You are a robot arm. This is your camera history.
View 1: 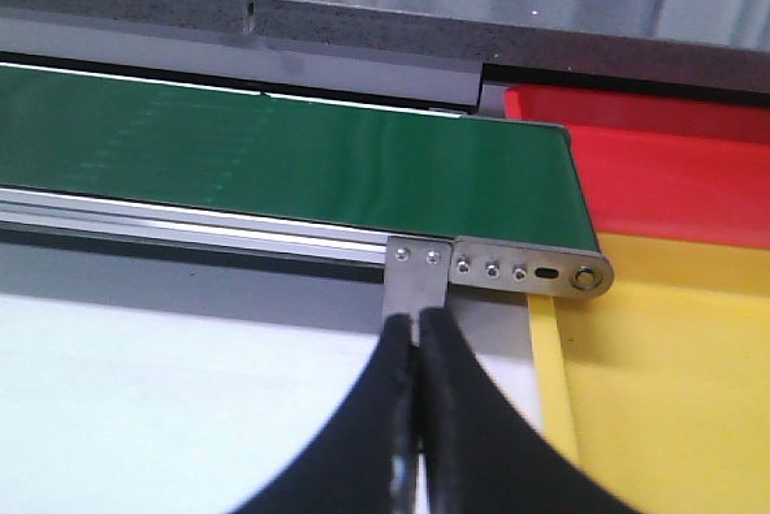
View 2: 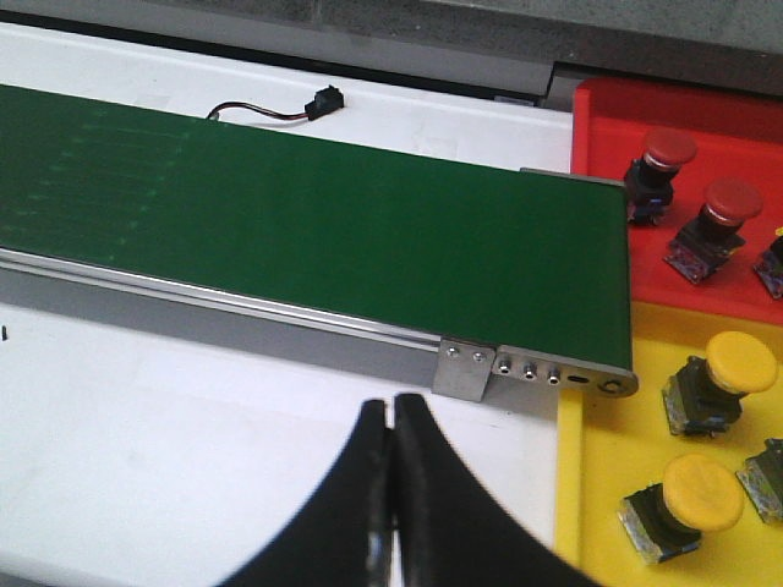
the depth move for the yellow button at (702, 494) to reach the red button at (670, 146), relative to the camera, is farther
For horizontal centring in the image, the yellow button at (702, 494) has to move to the left.
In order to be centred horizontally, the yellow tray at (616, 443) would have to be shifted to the left.
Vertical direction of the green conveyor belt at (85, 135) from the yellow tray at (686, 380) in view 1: up
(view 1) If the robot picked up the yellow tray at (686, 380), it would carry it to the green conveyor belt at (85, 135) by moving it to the left in the frame.
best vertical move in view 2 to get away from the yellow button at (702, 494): up
